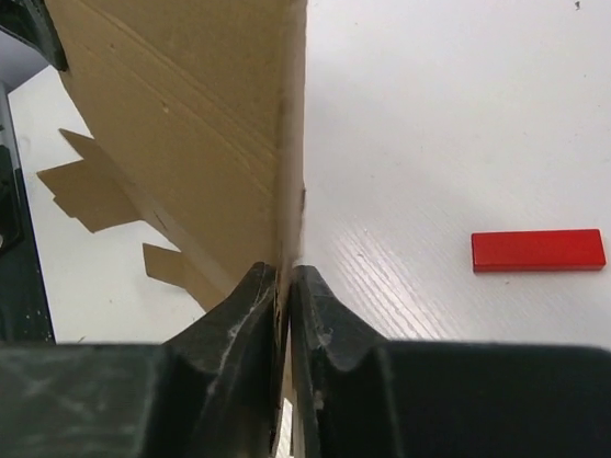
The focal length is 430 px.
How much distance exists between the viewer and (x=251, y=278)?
122 millimetres

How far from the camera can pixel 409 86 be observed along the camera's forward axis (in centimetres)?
44.3

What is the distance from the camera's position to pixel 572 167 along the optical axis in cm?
35.5

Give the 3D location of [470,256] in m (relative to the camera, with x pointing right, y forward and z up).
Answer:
(0.131, 0.348, -0.022)

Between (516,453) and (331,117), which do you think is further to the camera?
(331,117)

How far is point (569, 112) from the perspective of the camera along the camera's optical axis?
377 millimetres

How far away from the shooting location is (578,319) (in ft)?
1.005

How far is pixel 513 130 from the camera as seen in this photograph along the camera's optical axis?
1.264 ft

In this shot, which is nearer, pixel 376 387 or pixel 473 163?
pixel 376 387

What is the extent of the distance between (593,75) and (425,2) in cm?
20.2

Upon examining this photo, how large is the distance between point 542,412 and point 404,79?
0.460 metres

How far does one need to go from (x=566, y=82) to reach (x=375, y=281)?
0.252 m

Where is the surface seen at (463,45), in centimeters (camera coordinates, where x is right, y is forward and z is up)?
(16.4, 44.6, 19.1)

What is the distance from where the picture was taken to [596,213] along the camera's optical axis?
1.096 ft

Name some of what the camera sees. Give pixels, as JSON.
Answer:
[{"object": "box", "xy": [196, 81]}]

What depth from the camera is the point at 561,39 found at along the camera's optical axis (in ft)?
1.356

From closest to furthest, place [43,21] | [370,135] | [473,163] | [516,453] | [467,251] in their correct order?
[516,453] < [43,21] < [467,251] < [473,163] < [370,135]

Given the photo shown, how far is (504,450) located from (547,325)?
0.326 m
